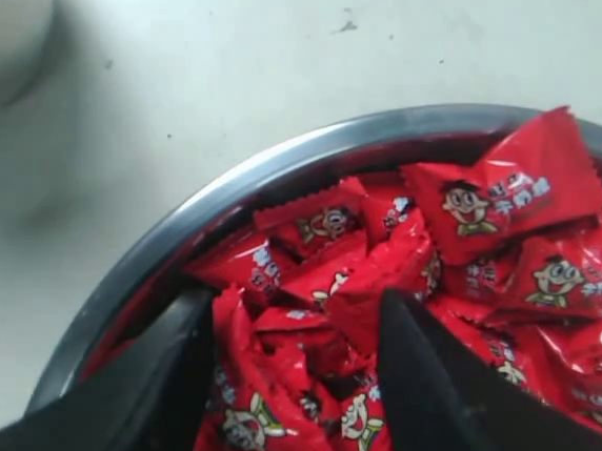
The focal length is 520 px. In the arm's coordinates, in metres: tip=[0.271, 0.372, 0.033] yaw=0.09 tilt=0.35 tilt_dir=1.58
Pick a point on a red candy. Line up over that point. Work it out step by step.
Red candy: at (532, 182)
Spot straight below the gripper: (295, 309)
Offset right in the picture ≈ 0.056 m
Offset up in the picture ≈ 0.034 m
Picture right, in the arm's axes = (cos(yaw), sin(yaw)) = (cos(0.09), sin(0.09)) = (0.996, 0.090)
Picture up, in the arm's axes = (-sin(yaw), cos(yaw)) = (-0.090, 0.996)
Move = offset right × picture right + offset up × picture up = 0.056 × (0.996, 0.090) + 0.034 × (-0.090, 0.996) = (0.053, 0.039) m
New position = tip + move = (0.271, 0.372) + (0.053, 0.039) = (0.324, 0.411) m
Length of the move = √(0.053² + 0.039²) = 0.066 m
Lined up before the move (within 0.02 m)? 0.066 ≥ 0.02, so no
